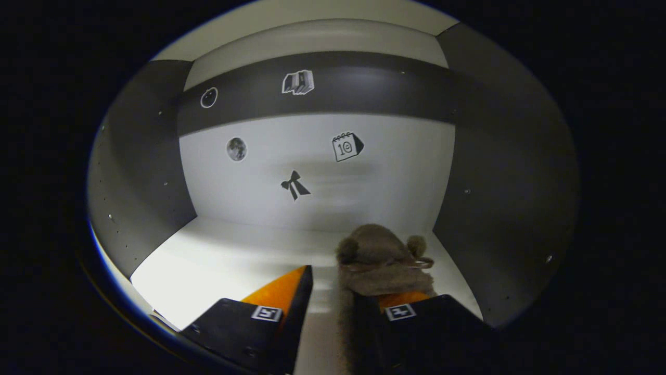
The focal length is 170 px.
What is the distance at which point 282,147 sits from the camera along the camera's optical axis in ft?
0.703

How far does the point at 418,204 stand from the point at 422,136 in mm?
118

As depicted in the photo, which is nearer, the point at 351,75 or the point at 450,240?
the point at 351,75

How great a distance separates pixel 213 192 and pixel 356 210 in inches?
10.37

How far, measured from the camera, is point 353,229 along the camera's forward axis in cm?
26.2

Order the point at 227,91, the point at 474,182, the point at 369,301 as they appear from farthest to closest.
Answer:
1. the point at 227,91
2. the point at 474,182
3. the point at 369,301

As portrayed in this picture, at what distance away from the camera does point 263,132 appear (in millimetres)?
207

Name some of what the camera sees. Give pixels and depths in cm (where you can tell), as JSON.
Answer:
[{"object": "white shelf", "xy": [218, 260], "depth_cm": 18.0}, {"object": "fuzzy brown shoe", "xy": [382, 260]}]

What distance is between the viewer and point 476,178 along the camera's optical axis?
0.148 meters

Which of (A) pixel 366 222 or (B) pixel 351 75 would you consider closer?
(B) pixel 351 75

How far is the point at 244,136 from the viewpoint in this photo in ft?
0.685

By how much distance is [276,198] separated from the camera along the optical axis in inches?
9.70

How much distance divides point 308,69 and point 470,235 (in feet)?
1.085

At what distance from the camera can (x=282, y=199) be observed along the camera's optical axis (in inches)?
9.70

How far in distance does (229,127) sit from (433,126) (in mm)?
305

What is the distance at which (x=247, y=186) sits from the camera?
241 mm

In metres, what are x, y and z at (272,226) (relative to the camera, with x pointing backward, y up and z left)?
(-0.270, -0.069, 0.107)

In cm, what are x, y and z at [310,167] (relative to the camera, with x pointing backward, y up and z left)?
(-22.4, 3.8, 3.3)
